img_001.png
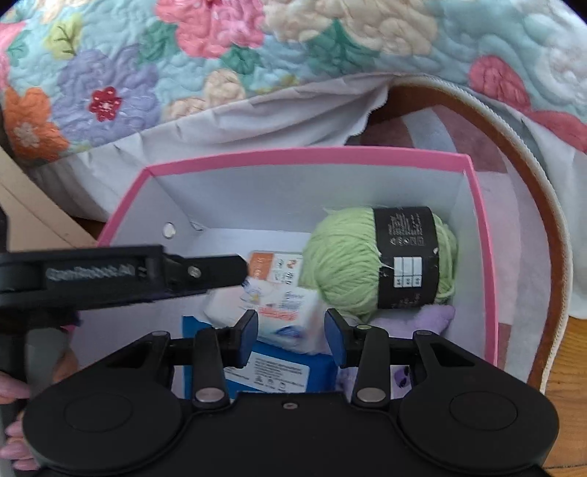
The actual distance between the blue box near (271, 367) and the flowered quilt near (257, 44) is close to 252 mm.
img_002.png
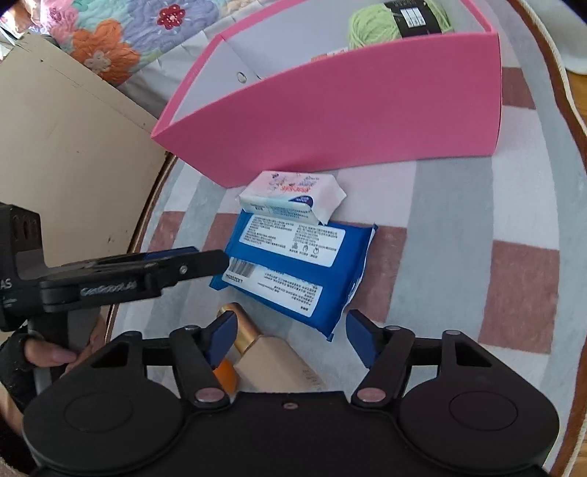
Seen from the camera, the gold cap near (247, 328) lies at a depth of 192 mm.
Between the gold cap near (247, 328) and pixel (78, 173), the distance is 352 mm.
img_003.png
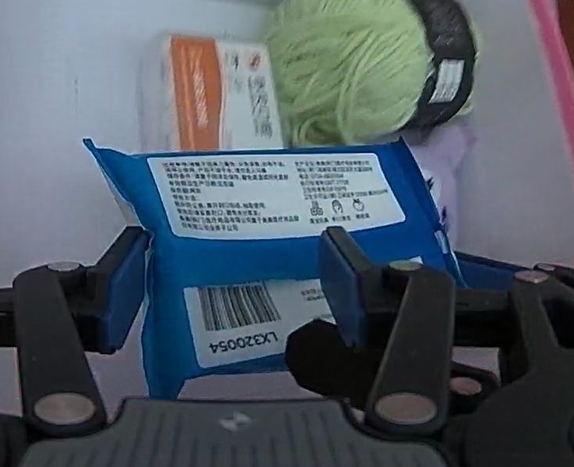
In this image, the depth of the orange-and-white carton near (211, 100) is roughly 233 mm.
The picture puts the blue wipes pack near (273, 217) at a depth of 170 mm.
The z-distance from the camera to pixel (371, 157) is 202 mm.
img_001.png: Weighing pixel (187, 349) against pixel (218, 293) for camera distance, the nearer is pixel (187, 349).
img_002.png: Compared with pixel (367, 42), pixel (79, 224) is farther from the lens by 123 mm.
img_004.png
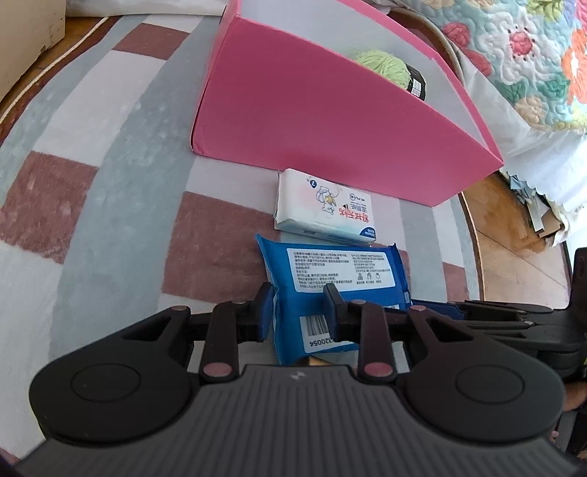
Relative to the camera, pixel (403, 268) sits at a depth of 207 mm.
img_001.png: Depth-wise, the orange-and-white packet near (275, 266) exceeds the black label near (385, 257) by 61 mm.
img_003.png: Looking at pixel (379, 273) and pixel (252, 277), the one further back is pixel (252, 277).
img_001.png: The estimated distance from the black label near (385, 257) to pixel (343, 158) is 71 mm.
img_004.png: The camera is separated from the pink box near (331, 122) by 164 mm.
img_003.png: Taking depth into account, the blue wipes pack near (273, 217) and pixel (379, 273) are 56 mm apart.
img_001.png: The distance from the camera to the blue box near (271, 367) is 174 mm.
